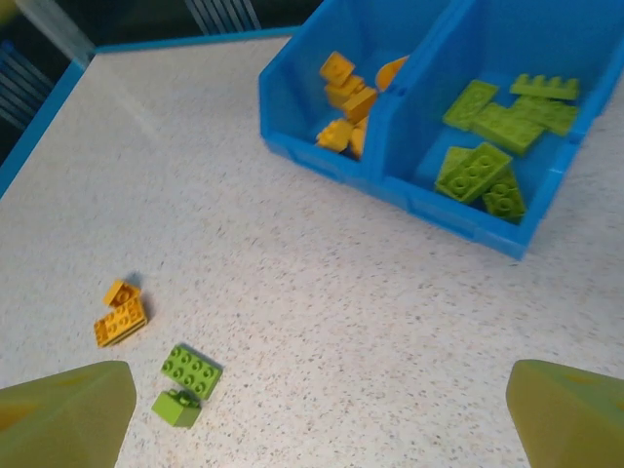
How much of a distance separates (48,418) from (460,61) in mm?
446

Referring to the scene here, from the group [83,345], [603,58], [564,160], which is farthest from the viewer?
[83,345]

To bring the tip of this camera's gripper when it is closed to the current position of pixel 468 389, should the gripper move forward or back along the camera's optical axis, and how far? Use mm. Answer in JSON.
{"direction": "forward", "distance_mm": 228}

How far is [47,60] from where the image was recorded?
0.77m

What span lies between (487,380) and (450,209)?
149 millimetres

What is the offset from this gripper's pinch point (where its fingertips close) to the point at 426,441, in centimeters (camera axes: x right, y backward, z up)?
(9.2, -22.0, -13.4)

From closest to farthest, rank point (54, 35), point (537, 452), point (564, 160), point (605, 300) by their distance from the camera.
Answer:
point (537, 452) < point (564, 160) < point (605, 300) < point (54, 35)

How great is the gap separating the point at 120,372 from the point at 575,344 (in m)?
0.35

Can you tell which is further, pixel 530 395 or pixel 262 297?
pixel 262 297

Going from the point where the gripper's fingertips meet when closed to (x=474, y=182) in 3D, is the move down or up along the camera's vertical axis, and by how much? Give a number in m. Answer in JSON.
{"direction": "up", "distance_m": 0.086}

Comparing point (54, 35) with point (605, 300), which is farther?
point (54, 35)

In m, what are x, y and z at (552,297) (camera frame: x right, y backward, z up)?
(0.210, -0.333, -0.053)

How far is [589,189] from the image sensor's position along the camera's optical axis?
0.36 meters

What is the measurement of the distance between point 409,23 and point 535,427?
495mm

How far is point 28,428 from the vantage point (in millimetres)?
62

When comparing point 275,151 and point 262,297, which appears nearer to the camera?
point 262,297

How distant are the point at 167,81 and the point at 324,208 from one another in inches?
16.36

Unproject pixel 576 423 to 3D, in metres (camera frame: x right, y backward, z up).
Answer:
(0.049, -0.070, -0.035)

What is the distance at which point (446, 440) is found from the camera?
310 mm

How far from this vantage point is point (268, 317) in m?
0.40

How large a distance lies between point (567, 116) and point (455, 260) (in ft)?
0.64

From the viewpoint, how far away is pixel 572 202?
1.194ft

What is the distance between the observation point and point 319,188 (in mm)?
459

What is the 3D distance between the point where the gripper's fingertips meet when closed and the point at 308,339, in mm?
296

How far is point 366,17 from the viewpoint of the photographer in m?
0.48

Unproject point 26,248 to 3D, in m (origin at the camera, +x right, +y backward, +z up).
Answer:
(-0.434, -0.572, -0.015)

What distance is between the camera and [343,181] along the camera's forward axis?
1.365ft
